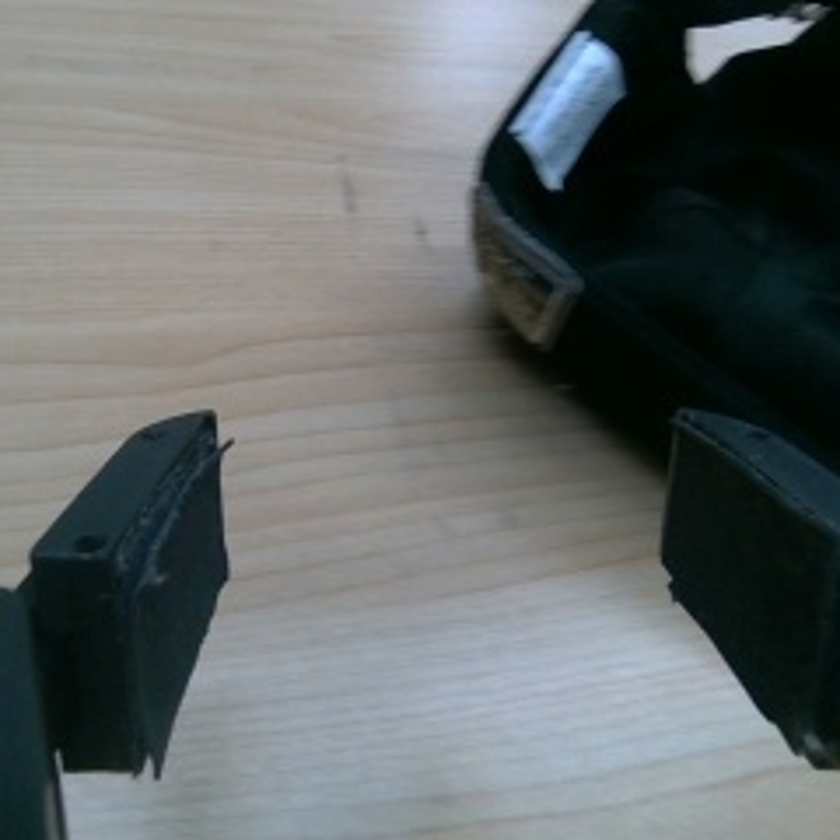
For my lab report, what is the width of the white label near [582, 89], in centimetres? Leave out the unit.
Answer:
1.6
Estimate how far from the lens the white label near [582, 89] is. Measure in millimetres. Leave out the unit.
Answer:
166
